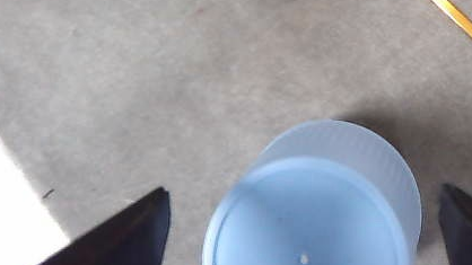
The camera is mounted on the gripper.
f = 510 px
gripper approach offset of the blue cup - 2 cm
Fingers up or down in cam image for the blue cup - down
